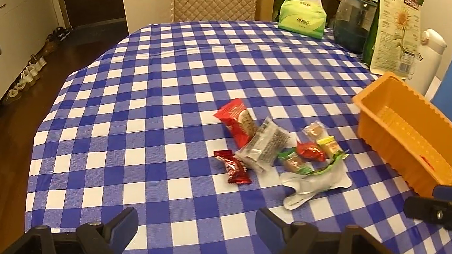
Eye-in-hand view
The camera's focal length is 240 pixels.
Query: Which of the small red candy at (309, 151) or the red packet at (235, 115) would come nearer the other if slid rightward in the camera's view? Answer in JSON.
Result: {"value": "the red packet"}
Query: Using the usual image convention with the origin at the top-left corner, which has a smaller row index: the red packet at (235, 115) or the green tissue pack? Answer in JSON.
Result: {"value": "the green tissue pack"}
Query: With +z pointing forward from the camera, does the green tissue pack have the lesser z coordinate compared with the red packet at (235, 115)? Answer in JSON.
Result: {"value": "no"}
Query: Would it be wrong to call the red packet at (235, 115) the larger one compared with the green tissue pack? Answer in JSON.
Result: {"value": "yes"}
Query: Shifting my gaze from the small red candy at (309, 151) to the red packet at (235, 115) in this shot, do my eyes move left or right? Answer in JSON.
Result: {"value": "left"}
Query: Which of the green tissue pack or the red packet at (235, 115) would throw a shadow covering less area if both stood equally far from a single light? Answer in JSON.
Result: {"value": "the red packet"}
